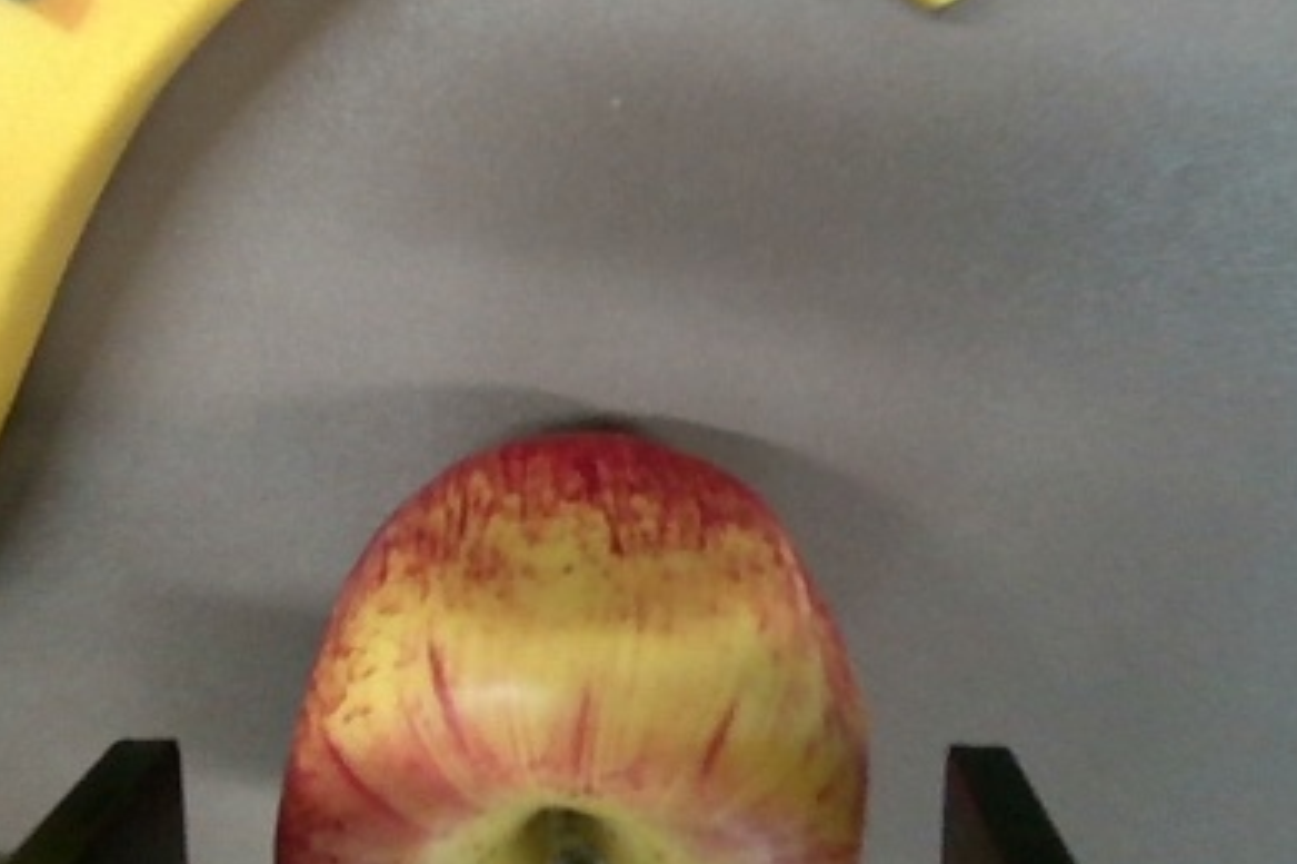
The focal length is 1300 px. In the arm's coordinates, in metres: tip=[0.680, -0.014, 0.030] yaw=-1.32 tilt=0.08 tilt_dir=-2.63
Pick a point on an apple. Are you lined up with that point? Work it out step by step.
Apple: at (571, 812)
Spot straight below the gripper: (563, 816)
Offset right in the image ≈ 0.003 m
Offset up in the image ≈ 0.015 m
Image right, in the arm's axes = (cos(yaw), sin(yaw)) = (cos(-1.32), sin(-1.32)) = (0.248, -0.969)
Image up, in the arm's axes = (-sin(yaw), cos(yaw)) = (0.969, 0.248)
Move = offset right × image right + offset up × image up = 0.003 × (0.248, -0.969) + 0.015 × (0.969, 0.248) = (0.015, 0.001) m
New position = tip + move = (0.680, -0.014) + (0.015, 0.001) = (0.695, -0.013) m
Distance to move = √(0.015² + 0.001²) = 0.015 m
Lined up (within 0.02 m)? 0.015 < 0.02, so yes
